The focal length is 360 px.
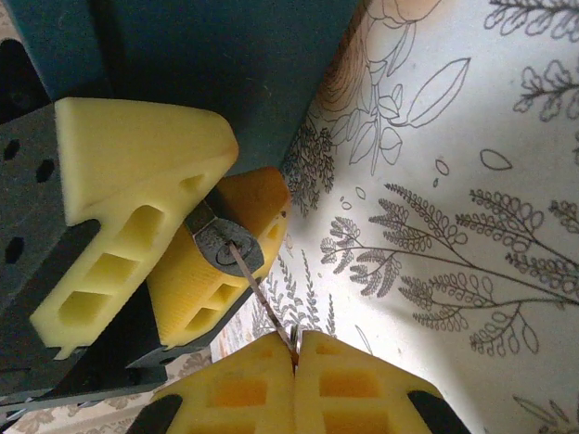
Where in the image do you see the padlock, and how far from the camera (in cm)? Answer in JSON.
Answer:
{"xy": [226, 247], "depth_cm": 9.3}

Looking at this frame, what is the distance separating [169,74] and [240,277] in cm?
6.3

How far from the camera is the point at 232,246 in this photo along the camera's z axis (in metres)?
0.093

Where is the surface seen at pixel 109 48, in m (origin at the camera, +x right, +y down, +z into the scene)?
(-0.041, -0.039, 0.082)

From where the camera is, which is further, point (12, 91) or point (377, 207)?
point (12, 91)

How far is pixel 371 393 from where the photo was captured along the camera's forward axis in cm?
7.0

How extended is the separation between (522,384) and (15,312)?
0.320ft

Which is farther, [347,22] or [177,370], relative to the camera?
[177,370]

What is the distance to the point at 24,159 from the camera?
0.079m

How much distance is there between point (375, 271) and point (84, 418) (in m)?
0.704

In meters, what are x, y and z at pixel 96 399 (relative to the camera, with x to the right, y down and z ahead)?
(-0.062, 0.058, 0.115)

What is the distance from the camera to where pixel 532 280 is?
0.207ft

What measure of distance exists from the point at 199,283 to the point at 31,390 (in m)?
0.046

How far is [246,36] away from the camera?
9.2cm

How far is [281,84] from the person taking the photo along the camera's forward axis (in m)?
0.111

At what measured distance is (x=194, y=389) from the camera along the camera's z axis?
0.217ft

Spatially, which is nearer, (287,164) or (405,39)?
(405,39)

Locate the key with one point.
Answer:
(263, 304)

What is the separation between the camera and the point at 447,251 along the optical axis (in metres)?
0.081
